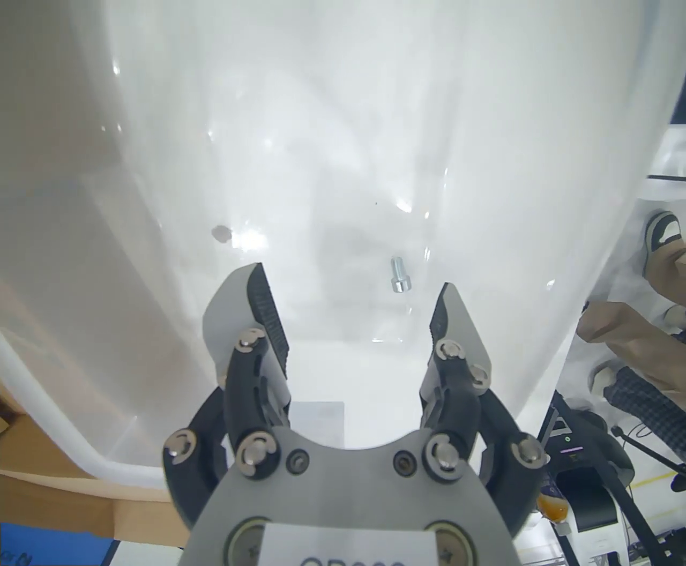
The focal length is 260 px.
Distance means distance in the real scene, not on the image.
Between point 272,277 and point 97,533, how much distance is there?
49.7 cm

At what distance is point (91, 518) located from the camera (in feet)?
1.07

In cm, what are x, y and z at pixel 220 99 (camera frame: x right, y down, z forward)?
(-5.9, -9.3, 12.3)

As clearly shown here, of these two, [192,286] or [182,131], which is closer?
[182,131]

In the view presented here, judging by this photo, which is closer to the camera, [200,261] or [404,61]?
[404,61]

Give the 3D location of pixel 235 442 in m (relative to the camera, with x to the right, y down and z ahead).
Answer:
(-0.027, 0.041, 0.066)

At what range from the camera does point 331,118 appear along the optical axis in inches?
5.04

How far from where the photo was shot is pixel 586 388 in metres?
1.10

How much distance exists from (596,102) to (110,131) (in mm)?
250

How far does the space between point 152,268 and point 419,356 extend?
20.3 centimetres

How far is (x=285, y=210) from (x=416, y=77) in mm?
94

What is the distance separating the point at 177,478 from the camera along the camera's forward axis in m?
0.07

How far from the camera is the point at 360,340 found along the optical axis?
7.95 inches

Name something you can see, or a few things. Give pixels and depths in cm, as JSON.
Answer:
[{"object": "bolt", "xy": [399, 274], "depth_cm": 17.2}, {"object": "tray", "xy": [333, 133], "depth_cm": 13.2}]

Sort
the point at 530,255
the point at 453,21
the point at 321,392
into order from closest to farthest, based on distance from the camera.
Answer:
the point at 453,21
the point at 530,255
the point at 321,392

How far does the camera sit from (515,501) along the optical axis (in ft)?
0.20

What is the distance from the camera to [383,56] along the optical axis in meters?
0.11

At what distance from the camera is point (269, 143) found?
13.4 centimetres
